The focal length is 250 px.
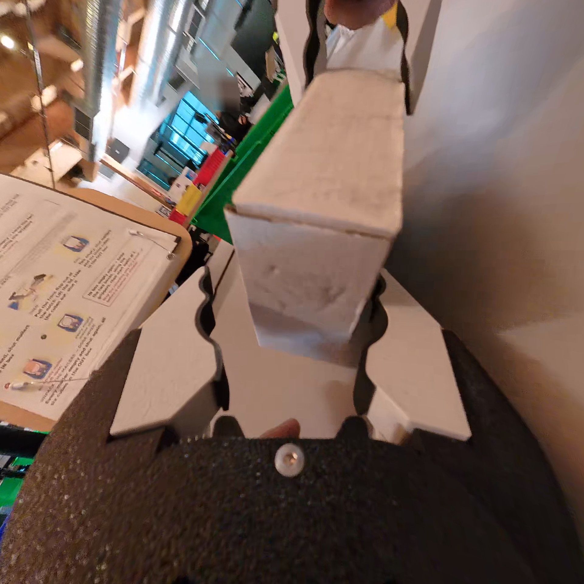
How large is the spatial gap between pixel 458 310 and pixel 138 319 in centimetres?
38.2

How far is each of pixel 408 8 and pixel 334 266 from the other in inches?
5.83

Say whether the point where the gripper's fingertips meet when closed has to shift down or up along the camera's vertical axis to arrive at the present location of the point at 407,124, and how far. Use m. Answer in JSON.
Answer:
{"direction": "up", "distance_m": 0.165}

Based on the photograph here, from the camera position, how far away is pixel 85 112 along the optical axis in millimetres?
4038

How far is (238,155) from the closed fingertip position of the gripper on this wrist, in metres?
0.536

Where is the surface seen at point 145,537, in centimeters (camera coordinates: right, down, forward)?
(-2.4, 4.0, 4.0)

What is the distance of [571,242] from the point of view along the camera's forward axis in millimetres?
108

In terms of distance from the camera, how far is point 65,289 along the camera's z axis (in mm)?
353

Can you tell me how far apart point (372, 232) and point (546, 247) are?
10.5 cm

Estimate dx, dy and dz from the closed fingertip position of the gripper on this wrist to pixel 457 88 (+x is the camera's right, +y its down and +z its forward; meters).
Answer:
(0.153, -0.174, 0.075)

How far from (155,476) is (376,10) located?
0.274 m

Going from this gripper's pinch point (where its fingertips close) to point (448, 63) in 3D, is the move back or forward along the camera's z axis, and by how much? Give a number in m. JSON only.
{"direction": "forward", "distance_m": 0.108}

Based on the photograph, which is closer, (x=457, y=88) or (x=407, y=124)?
(x=457, y=88)

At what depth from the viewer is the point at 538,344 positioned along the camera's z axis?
0.100m

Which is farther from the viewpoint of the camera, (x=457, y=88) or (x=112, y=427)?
(x=457, y=88)

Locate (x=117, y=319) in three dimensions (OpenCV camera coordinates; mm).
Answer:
(-250, 40, 352)

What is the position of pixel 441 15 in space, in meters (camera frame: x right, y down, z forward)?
(0.207, -0.381, 0.338)

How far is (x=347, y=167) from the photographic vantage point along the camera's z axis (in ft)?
0.285

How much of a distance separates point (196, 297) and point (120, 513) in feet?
0.237

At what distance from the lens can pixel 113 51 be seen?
3.498 m

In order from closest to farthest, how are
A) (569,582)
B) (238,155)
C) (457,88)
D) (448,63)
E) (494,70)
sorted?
(569,582)
(494,70)
(457,88)
(448,63)
(238,155)

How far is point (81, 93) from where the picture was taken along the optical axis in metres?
4.347

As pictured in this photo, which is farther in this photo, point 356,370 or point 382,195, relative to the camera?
point 356,370

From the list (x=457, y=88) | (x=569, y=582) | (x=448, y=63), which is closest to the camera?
(x=569, y=582)

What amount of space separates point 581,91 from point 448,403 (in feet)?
0.664

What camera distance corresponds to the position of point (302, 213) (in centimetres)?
7.4

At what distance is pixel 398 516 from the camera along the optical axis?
43 mm
